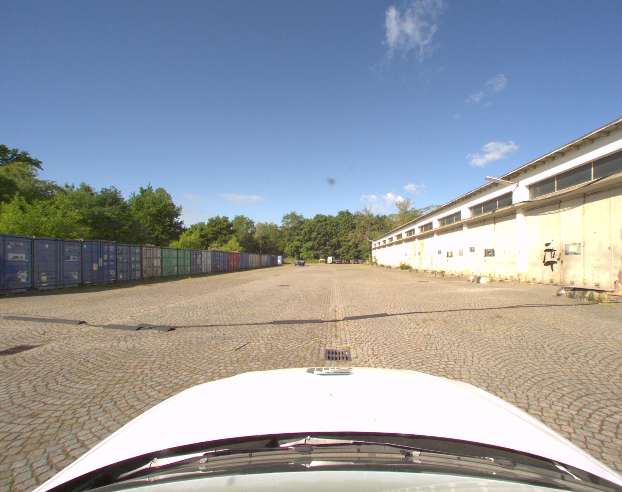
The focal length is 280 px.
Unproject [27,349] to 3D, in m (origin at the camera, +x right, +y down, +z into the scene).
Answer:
(-5.42, 1.99, 5.62)

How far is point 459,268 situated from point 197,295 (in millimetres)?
18530

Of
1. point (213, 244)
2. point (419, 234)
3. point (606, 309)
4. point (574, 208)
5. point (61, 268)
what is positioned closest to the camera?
point (606, 309)

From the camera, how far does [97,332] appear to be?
21.5 feet

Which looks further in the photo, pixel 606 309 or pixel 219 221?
pixel 219 221

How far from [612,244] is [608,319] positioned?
5.74 m

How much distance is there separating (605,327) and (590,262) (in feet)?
23.4

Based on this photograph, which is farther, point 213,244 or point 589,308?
point 213,244

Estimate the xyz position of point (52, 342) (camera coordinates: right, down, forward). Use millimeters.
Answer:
(-5360, 2003, 6082)

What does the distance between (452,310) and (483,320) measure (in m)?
1.18

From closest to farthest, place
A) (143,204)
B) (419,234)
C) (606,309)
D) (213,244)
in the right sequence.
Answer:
(606,309)
(419,234)
(143,204)
(213,244)

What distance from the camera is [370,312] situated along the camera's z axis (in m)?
7.92

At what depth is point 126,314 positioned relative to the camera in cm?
877

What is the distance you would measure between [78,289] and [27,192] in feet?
98.3

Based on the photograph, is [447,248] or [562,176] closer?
[562,176]

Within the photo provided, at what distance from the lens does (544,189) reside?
543 inches

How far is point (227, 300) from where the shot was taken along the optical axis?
1080 cm

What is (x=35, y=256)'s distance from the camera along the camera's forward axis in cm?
1369

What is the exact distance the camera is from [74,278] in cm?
1562

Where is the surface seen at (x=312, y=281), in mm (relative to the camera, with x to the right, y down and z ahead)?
(184, 2443, 19127)

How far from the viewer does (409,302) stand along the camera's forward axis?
9.01m

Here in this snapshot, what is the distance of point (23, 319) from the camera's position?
7906 millimetres

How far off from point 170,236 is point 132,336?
5861 cm
